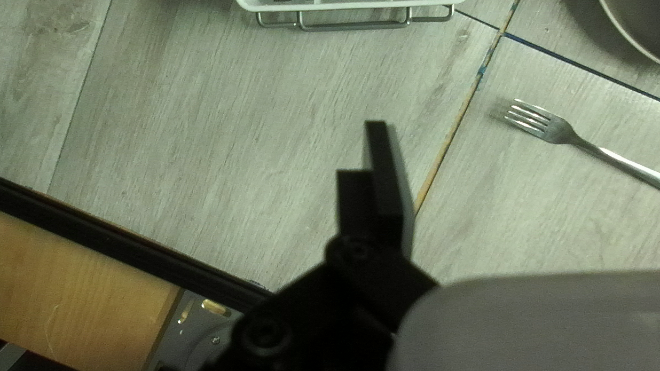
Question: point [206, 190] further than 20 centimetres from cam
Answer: yes

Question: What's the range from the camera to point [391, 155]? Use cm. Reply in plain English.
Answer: 12.8 centimetres, roughly.

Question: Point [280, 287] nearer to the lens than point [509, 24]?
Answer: no

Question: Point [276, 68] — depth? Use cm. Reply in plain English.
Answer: Depth: 48.9 centimetres.

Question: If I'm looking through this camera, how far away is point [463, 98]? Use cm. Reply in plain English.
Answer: That's 48.9 centimetres.

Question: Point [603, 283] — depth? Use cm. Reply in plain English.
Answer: It's roughly 8.1 centimetres from the lens.

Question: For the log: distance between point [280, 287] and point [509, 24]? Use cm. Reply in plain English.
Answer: Roughly 31.0 centimetres.

